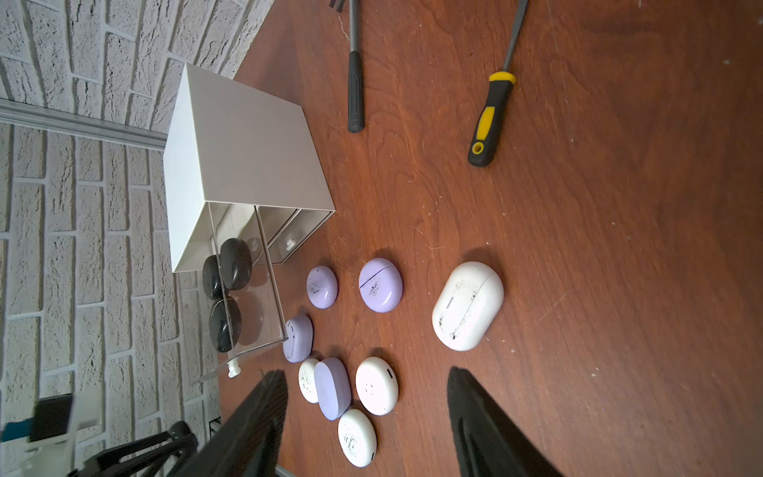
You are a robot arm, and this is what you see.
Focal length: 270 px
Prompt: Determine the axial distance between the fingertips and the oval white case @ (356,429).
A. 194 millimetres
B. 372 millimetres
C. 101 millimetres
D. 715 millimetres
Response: C

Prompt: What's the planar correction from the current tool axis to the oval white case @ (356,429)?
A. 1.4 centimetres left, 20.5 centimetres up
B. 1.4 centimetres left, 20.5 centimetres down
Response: B

